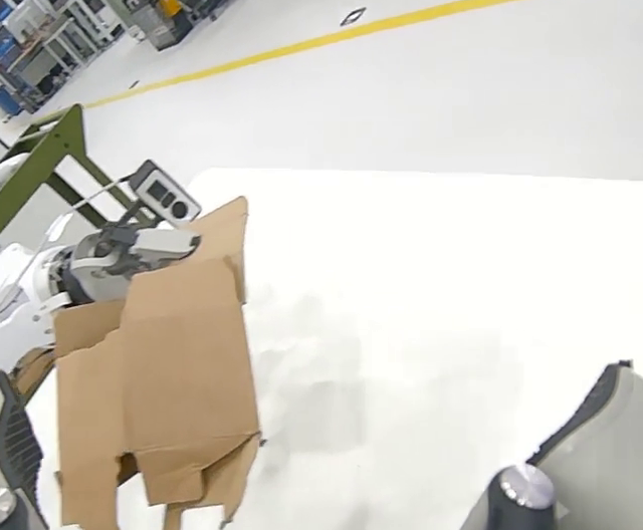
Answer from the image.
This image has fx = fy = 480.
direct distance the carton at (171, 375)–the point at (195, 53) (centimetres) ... 394.2
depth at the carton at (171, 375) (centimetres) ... 27.3
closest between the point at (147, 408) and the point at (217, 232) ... point at (147, 408)
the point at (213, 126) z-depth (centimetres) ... 270.6
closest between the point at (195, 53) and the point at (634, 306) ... point at (634, 306)
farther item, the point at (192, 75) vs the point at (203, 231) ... point at (192, 75)
